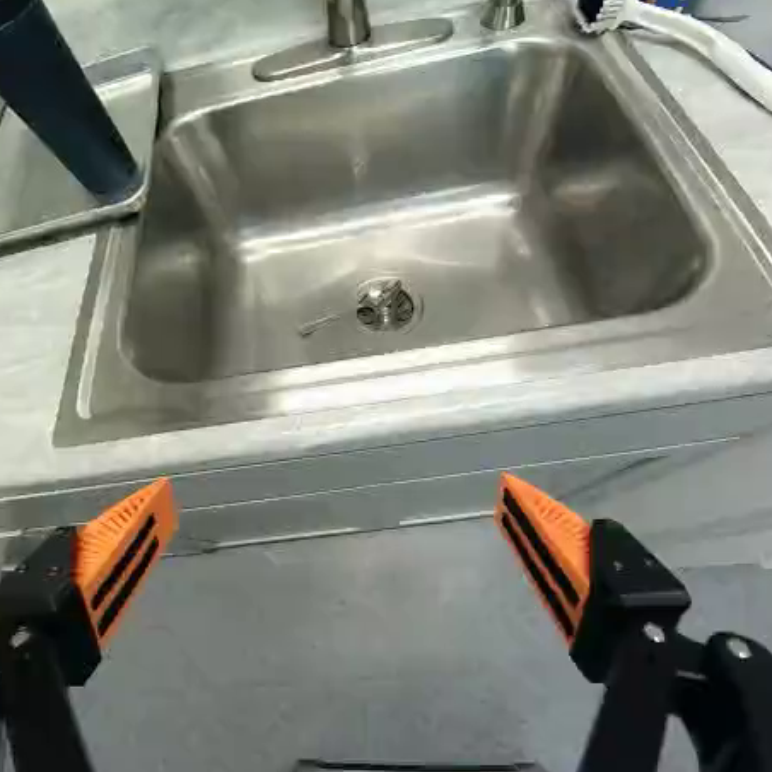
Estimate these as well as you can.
> the depth at the faucet in inches? Reply in plain English.
The depth is 18.5in.
> How far from the camera would you say the strainer is in inches? Reply in plain English.
It's about 24.4in away.
> Tell me the distance from the viewpoint to the tray. Measure in inches. Reply in plain English.
Looks like 20.3in.
> What's the strainer's width in inches? Reply in plain English.
About 3.3in across.
> For my depth test, please say which of the dark blue cup and the sink is the farther object. Reply in plain English.
The sink is further away.
